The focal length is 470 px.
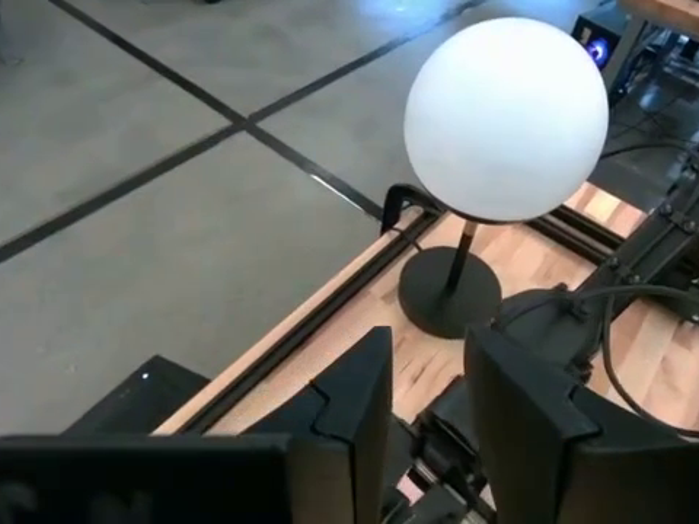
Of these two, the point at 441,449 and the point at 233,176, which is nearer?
the point at 441,449

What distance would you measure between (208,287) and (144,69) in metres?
1.53

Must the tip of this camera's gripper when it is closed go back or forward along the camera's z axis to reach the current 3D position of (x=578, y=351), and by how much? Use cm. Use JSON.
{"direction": "forward", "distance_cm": 21.8}

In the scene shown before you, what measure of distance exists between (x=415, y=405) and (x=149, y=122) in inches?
85.40

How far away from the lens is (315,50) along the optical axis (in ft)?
9.38

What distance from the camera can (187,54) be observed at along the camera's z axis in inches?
107.09

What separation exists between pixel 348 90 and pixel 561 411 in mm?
2711

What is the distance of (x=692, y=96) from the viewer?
7.988 feet

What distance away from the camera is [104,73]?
2.55 meters

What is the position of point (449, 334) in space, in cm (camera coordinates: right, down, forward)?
(14.0, 10.1, 65.0)

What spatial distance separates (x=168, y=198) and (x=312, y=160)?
640 mm

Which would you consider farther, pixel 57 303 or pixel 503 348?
pixel 57 303

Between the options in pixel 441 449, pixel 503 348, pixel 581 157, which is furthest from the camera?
pixel 581 157

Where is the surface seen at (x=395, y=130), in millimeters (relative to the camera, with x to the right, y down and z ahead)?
(237, -670, 2396)

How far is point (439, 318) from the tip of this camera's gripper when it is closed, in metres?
0.56

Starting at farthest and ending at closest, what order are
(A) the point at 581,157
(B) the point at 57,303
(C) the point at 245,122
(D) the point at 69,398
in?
(C) the point at 245,122, (B) the point at 57,303, (D) the point at 69,398, (A) the point at 581,157

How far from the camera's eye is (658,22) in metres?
1.56

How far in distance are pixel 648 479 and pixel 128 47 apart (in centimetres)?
320.3

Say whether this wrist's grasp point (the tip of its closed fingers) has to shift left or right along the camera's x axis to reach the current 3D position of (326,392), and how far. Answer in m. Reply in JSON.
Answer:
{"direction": "left", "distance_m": 0.023}

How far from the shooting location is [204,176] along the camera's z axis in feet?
6.87

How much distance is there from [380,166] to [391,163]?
0.186ft

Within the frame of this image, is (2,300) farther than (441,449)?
Yes

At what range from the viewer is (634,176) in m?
2.13

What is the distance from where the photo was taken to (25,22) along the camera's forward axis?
2.79 meters

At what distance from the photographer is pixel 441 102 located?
43.6 centimetres

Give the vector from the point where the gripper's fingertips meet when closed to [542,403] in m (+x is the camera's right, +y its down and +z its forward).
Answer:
(0.008, 0.000, -0.043)

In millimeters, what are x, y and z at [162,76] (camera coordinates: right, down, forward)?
(-979, -977, 2567)
